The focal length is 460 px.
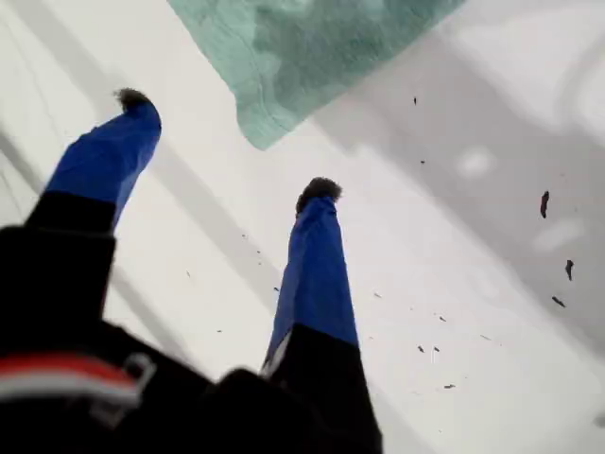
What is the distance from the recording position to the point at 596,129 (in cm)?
13.8

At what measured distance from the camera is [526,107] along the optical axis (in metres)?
0.145

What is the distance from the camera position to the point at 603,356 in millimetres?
176

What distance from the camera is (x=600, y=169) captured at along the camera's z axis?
0.143 meters

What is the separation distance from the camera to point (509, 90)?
0.145 metres

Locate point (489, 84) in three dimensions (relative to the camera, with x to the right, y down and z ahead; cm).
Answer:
(5.9, -4.5, 14.6)

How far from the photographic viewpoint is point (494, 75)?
0.473ft

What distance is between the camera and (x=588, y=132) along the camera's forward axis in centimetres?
13.9

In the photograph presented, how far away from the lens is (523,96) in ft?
0.471
